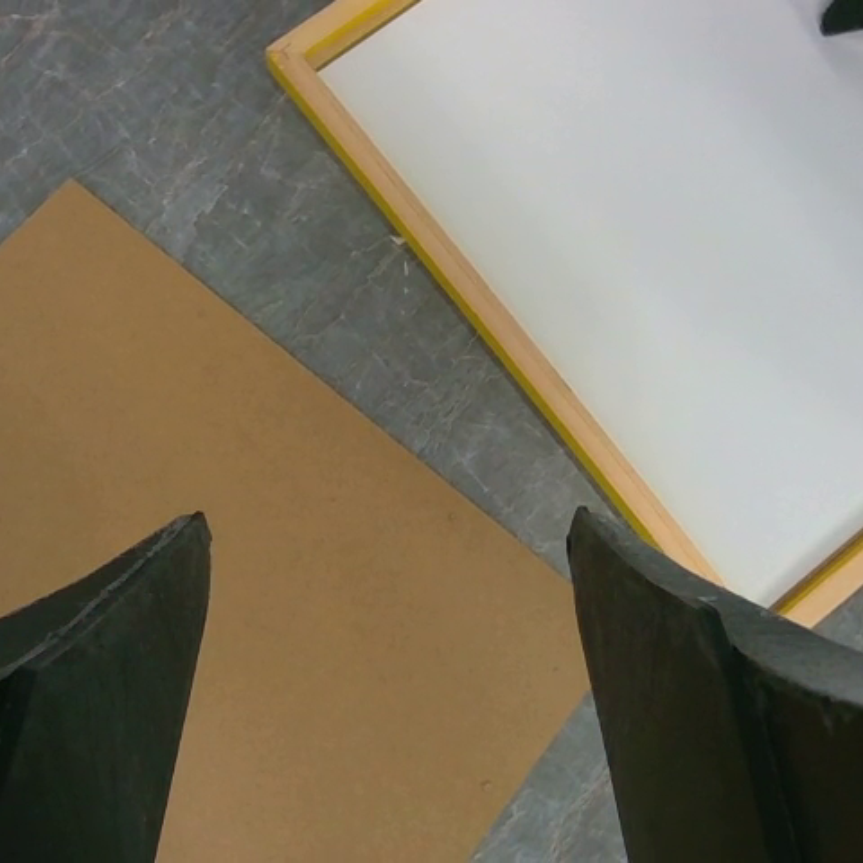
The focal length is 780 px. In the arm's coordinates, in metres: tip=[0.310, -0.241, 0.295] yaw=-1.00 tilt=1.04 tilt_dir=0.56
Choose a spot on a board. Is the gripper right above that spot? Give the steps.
Board: at (756, 243)
Going straight down, the gripper lands at: (393, 547)
Error right in the image ≈ 0.212 m
Error up in the image ≈ 0.173 m
Image right, in the arm's axes = (cos(yaw), sin(yaw)) = (cos(-1.00), sin(-1.00)) = (0.540, -0.841)
Image up, in the arm's axes = (-sin(yaw), cos(yaw)) = (0.841, 0.540)
Move = error right · image right + error up · image up = 0.212 · (0.540, -0.841) + 0.173 · (0.841, 0.540) = (0.260, -0.085) m
Target = tip + move = (0.310, -0.241) + (0.260, -0.085) = (0.570, -0.326) m
Length of the move = √(0.260² + (-0.085)²) = 0.274 m
Lined up (within 0.02 m)? 0.274 ≥ 0.02, so no
